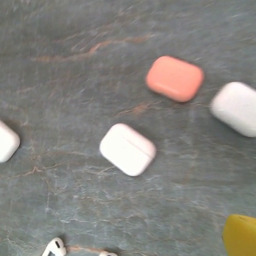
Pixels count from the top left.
Is the white case at (128, 148) left or right of the gripper, and by how much? Reply in plain English.
Answer: Relative to the jaws, the side-to-side position of the white case at (128, 148) is 2.1 cm right.
What is the Euclidean distance from the gripper fingertips to the coral case at (175, 78)? Reply in plain English.
Answer: The straight-line distance between the gripper tips and the coral case at (175, 78) is 20.9 cm.
How much farther forward along the gripper's axis is the white case at (128, 148) than the fingertips? Reply in plain English.
Answer: The white case at (128, 148) lies ahead of the gripper tips, along the gripper axis, by 15.2 cm.
